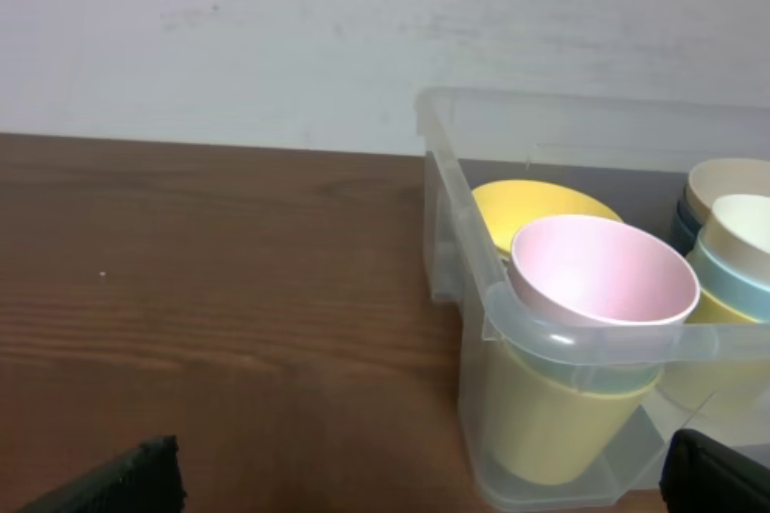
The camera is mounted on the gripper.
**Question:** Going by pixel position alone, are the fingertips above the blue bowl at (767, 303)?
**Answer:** No.

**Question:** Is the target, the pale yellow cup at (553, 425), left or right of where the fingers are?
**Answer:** Right.

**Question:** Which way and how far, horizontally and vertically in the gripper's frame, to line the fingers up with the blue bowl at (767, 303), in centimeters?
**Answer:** To center the blue bowl at (767, 303) on the tool axis, the gripper moves 17.5 cm to the right and 4.7 cm down.

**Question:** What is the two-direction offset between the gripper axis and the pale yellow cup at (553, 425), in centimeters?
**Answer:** It's 6.1 cm to the right and 7.9 cm down.

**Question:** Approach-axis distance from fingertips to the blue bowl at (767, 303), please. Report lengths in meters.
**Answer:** About 0.146 m, forward only.

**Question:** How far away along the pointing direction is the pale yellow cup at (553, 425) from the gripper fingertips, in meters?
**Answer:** Estimated 0.097 m.

